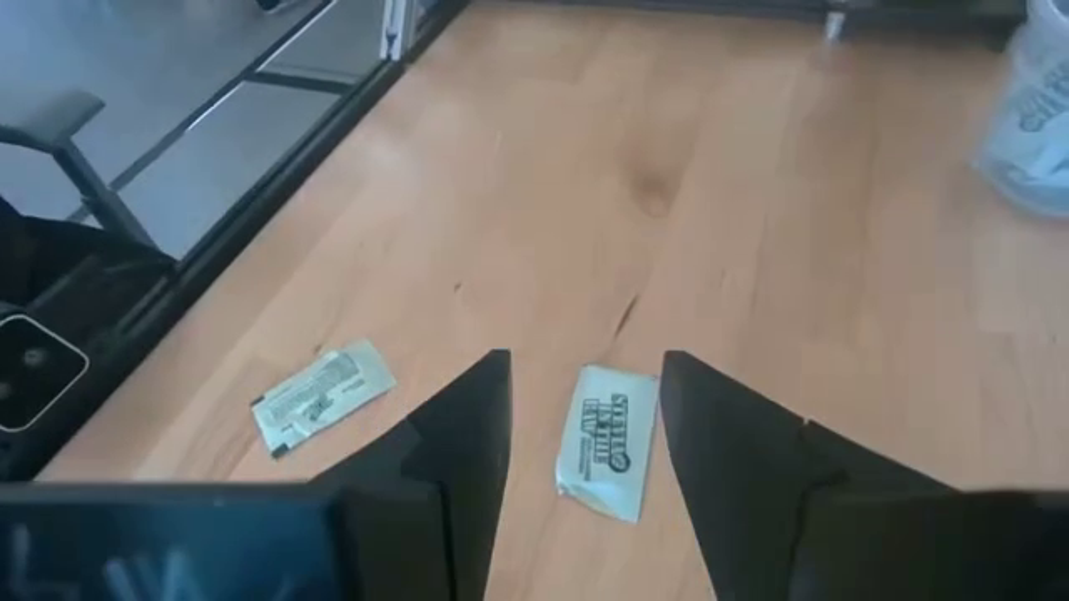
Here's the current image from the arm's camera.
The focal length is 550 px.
Input: For a two-finger grasp, how wide is the white packet at (603,458) (inches)?
Output: 1.4 in
Input: I'd like the real length of the white packet at (603,458), please. Measure in inches.
Output: 2.3 in
Input: distance from camera to the white packet at (603,458) (inches)?
Output: 8.4 in
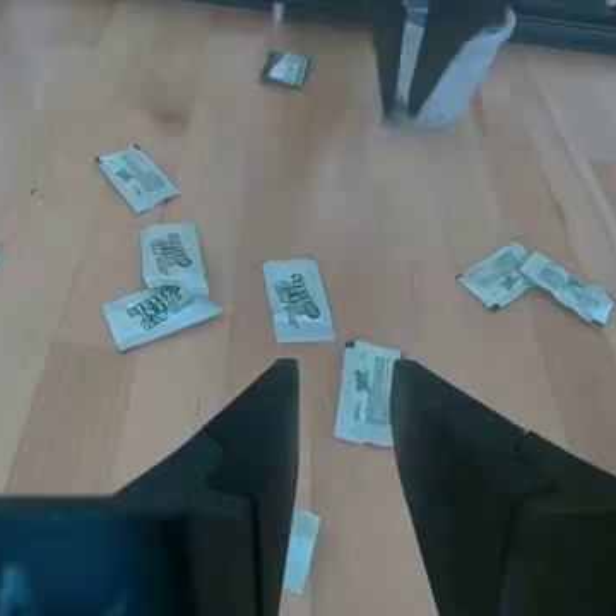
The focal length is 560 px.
Input: I'd like the real length of the green-and-white Truvia packet at (151,313), please. Measure in inches.
Output: 2.1 in
Input: distance from camera to the green-and-white Truvia packet at (151,313) (inches)?
Output: 12.5 in
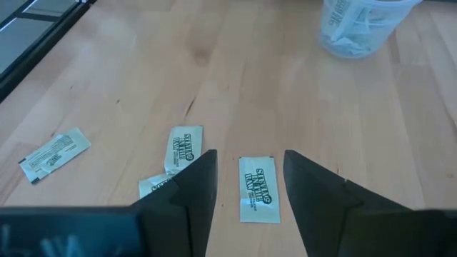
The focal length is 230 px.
Input: distance from camera to the white packet at (259,197) (inches)?
Output: 8.3 in
